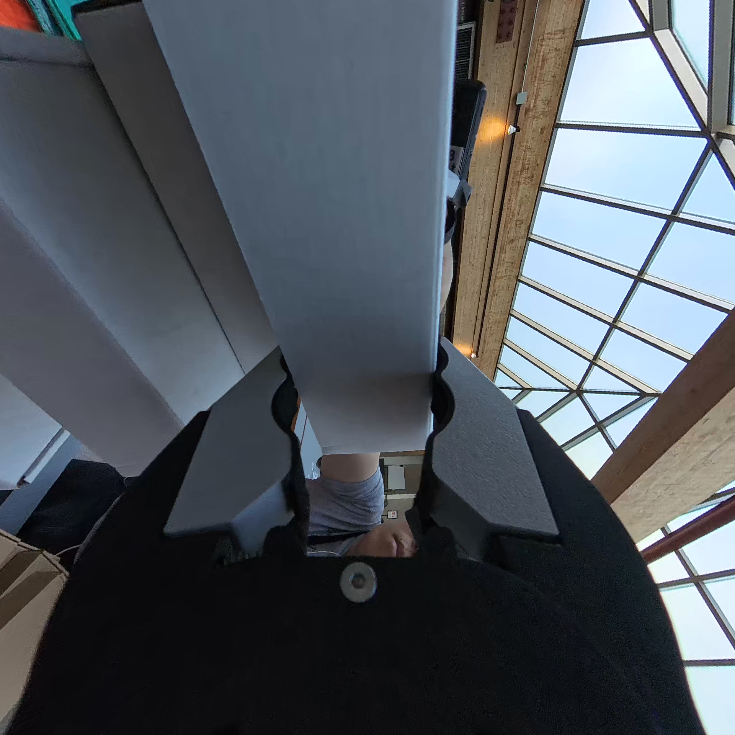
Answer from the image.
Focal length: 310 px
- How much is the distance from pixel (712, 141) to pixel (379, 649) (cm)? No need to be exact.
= 549
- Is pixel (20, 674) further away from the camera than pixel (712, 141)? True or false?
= False.
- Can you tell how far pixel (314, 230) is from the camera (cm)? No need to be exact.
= 8
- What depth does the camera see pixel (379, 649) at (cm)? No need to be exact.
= 4
